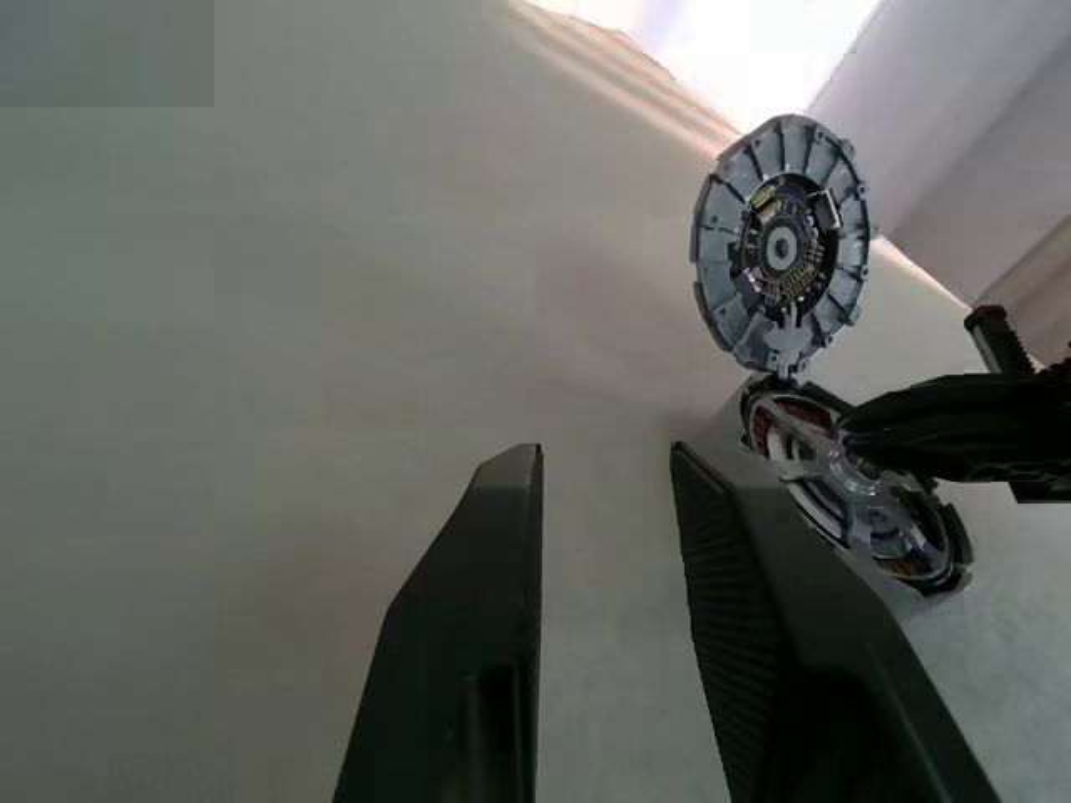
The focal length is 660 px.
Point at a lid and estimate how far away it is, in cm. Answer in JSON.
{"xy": [782, 233], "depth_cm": 23.7}
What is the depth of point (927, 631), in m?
0.24
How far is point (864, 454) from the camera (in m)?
0.22
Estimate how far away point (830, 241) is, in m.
0.25
